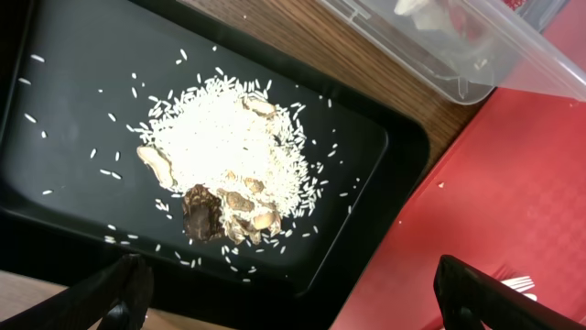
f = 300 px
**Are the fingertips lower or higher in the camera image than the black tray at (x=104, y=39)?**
The fingertips are lower in the camera image.

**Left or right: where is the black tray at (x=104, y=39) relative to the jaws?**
Left, as far as I can tell.

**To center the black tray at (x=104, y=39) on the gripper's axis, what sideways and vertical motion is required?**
The gripper should go 11.7 centimeters to the left and 6.2 centimeters up.

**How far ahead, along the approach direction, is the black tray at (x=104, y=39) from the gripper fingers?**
The black tray at (x=104, y=39) is 12.8 centimeters ahead.

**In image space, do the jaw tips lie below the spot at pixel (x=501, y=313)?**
No.

